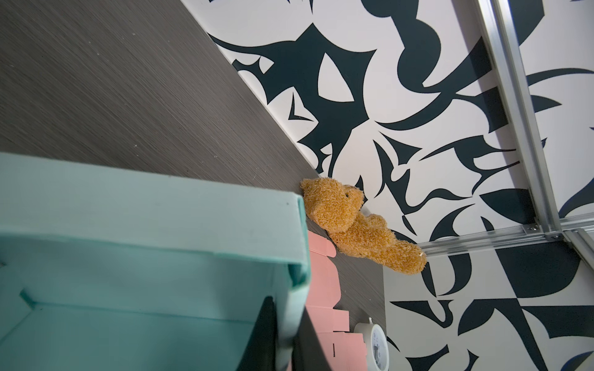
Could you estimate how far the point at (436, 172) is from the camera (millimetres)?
I'd say 542 millimetres.
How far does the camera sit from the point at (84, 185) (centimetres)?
Looks like 6.4 centimetres.
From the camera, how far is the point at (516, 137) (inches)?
The depth is 16.6 inches.
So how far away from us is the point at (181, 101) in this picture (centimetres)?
I'd say 33.6 centimetres.
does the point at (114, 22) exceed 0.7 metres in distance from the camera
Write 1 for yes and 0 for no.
0
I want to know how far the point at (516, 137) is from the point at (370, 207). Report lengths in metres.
They're about 0.353 metres apart.
